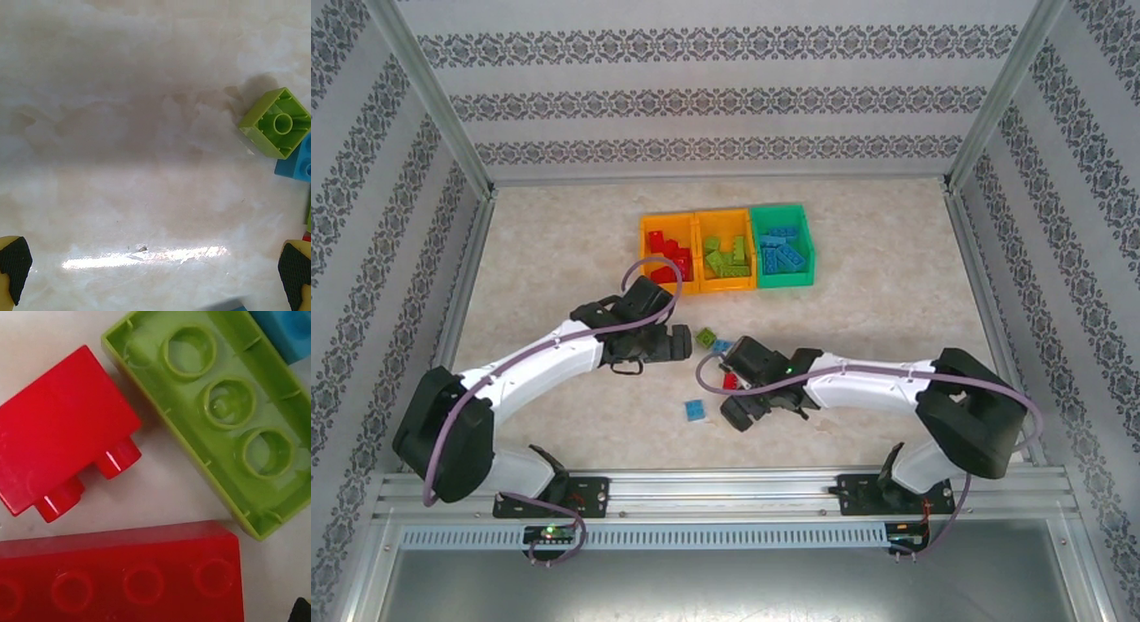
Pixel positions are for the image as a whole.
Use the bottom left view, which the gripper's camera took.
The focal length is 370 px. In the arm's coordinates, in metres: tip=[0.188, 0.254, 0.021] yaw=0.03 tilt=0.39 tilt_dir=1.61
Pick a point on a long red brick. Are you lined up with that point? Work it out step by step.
Long red brick: at (107, 602)
Spot straight below the gripper: (114, 618)
Gap right in the picture ≈ -0.002 m
Gap up in the picture ≈ 0.007 m
Picture right, in the arm's axes = (cos(yaw), sin(yaw)) = (cos(0.03), sin(0.03)) = (1.000, 0.030)
Picture up, in the arm's axes = (-sin(yaw), cos(yaw)) = (-0.030, 1.000)
Move = gap right · picture right + gap up · picture up = -0.002 · (1.000, 0.030) + 0.007 · (-0.030, 1.000) = (-0.002, 0.007) m
New position = tip + move = (0.188, 0.254) + (-0.002, 0.007) = (0.186, 0.261) m
Length of the move = √((-0.002)² + 0.007²) = 0.007 m
Lined up (within 0.02 m)? 0.007 < 0.02, so yes
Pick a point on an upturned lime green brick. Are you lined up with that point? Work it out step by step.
Upturned lime green brick: at (230, 404)
Spot straight below the gripper: (114, 618)
Gap right in the picture ≈ 0.030 m
Gap up in the picture ≈ 0.053 m
Picture right, in the arm's axes = (cos(yaw), sin(yaw)) = (cos(0.03), sin(0.03)) = (1.000, 0.030)
Picture up, in the arm's axes = (-sin(yaw), cos(yaw)) = (-0.030, 1.000)
Move = gap right · picture right + gap up · picture up = 0.030 · (1.000, 0.030) + 0.053 · (-0.030, 1.000) = (0.028, 0.054) m
New position = tip + move = (0.188, 0.254) + (0.028, 0.054) = (0.216, 0.308) m
Length of the move = √(0.028² + 0.054²) = 0.061 m
Lined up (within 0.02 m)? 0.061 ≥ 0.02, so no
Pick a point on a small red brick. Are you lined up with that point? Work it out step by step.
Small red brick: at (51, 432)
Spot straight below the gripper: (114, 618)
Gap right in the picture ≈ -0.013 m
Gap up in the picture ≈ 0.045 m
Picture right, in the arm's axes = (cos(yaw), sin(yaw)) = (cos(0.03), sin(0.03)) = (1.000, 0.030)
Picture up, in the arm's axes = (-sin(yaw), cos(yaw)) = (-0.030, 1.000)
Move = gap right · picture right + gap up · picture up = -0.013 · (1.000, 0.030) + 0.045 · (-0.030, 1.000) = (-0.014, 0.045) m
New position = tip + move = (0.188, 0.254) + (-0.014, 0.045) = (0.174, 0.299) m
Length of the move = √((-0.014)² + 0.045²) = 0.047 m
Lined up (within 0.02 m)? 0.047 ≥ 0.02, so no
